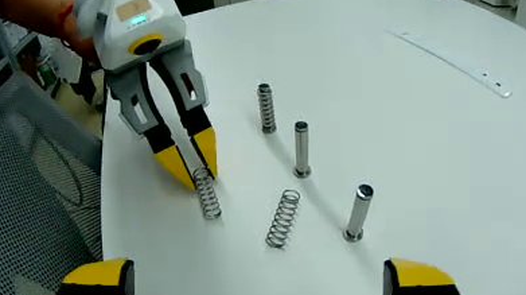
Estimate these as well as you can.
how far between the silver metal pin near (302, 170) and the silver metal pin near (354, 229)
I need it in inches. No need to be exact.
3 inches
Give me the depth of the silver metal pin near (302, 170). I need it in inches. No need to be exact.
11 inches
